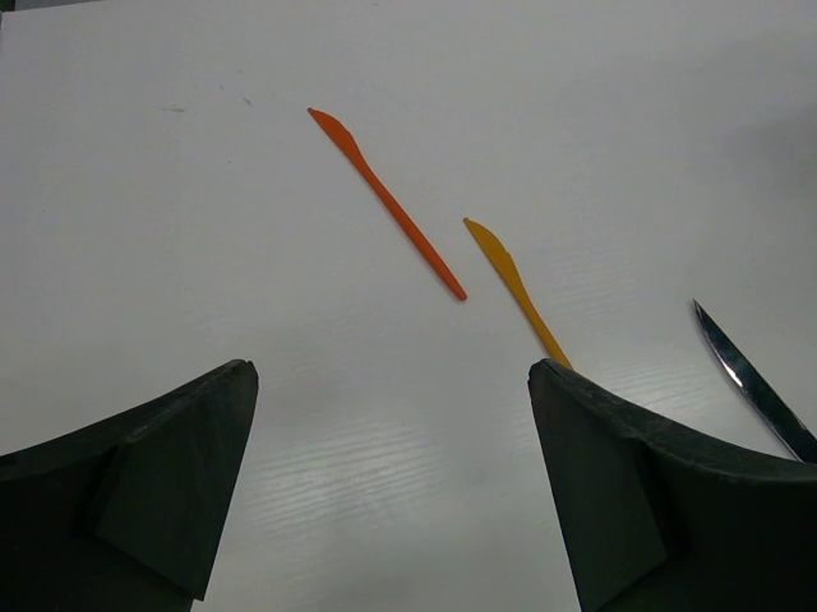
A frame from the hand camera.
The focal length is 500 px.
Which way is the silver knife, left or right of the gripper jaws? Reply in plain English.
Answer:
To grasp the silver knife, the jaws have to slide right.
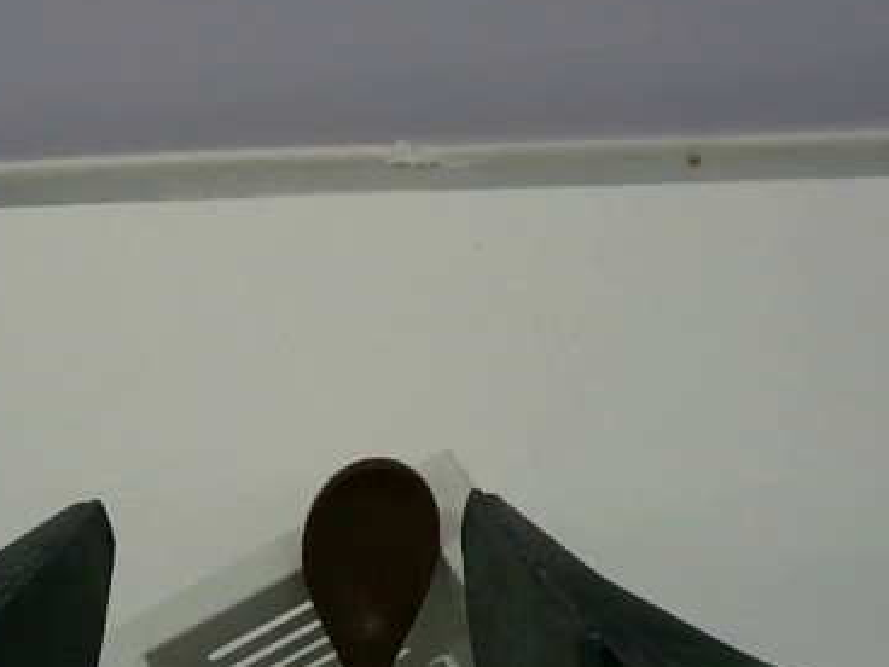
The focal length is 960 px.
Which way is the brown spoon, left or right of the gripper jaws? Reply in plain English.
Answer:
To grasp the brown spoon, the jaws have to slide right.
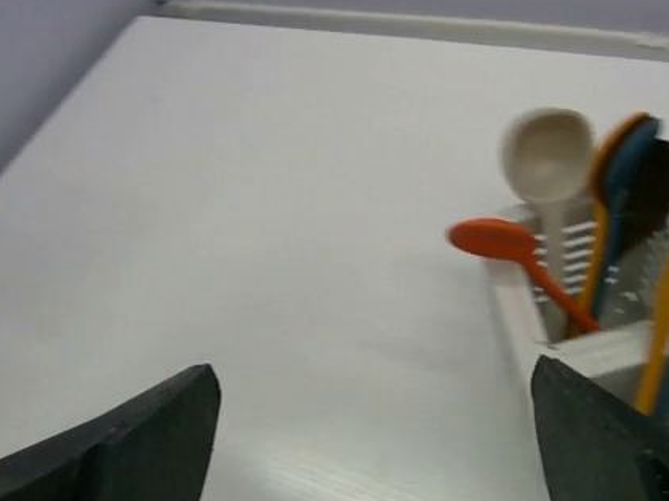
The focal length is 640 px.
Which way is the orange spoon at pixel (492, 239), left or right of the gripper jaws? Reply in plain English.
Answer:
To grasp the orange spoon at pixel (492, 239), the jaws have to slide right.
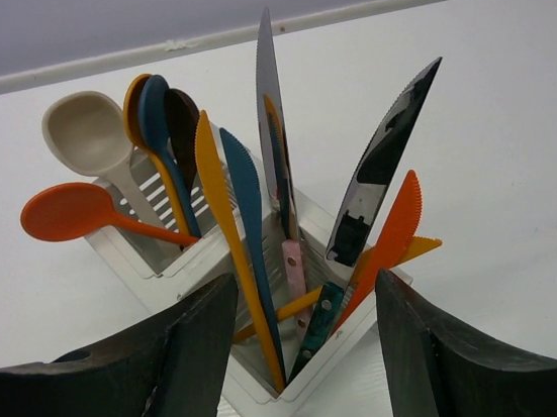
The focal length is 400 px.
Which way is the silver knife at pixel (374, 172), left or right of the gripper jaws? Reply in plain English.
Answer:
To grasp the silver knife at pixel (374, 172), the jaws have to slide right.
